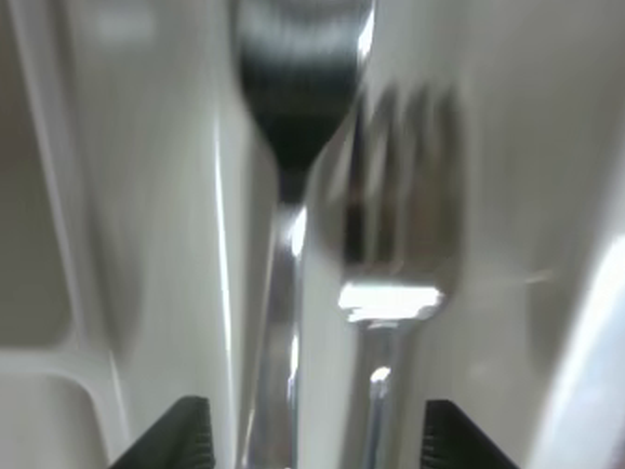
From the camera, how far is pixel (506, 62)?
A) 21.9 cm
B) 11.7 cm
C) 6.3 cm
B)
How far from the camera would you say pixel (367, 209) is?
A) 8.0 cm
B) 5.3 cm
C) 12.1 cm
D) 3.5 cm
C)
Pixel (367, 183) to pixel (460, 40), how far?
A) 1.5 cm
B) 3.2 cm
B)
